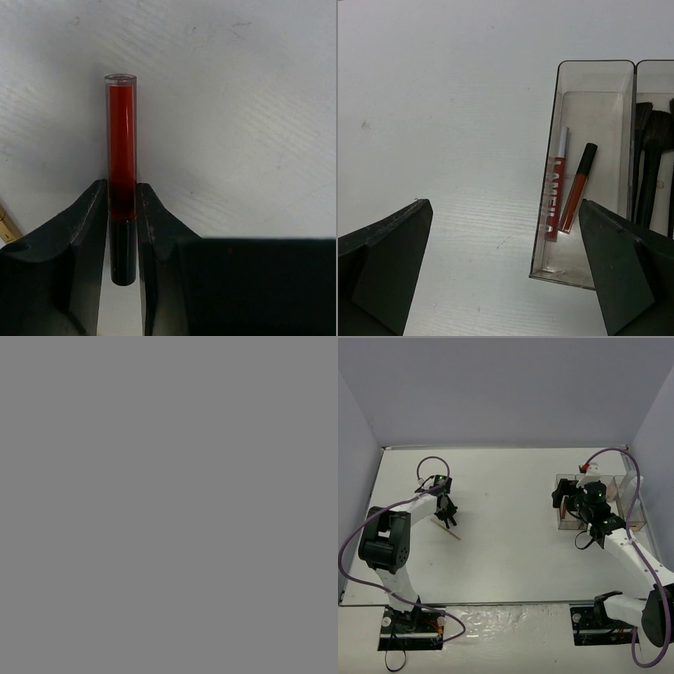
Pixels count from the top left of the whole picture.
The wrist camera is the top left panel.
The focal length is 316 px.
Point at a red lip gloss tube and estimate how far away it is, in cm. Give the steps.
Location: (120, 143)
Edges: (108, 179), (134, 179)
Span in the image = 134 - 108 = 26 px
Actual span ≈ 1.1 cm
Distance from the camera = focal length × actual span / span in the image = 316 × 1.1 / 26 = 13.4 cm
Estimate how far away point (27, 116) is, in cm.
13.0
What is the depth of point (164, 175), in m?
0.152
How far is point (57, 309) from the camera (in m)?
0.060
